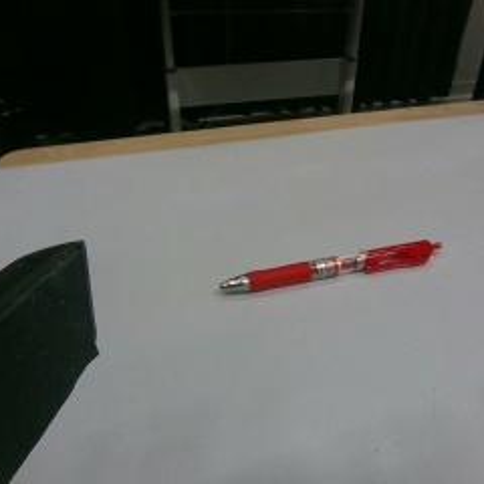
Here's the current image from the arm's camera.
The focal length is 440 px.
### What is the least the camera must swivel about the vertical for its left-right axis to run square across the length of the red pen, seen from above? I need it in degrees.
78

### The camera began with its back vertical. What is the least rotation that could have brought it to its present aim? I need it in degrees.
35

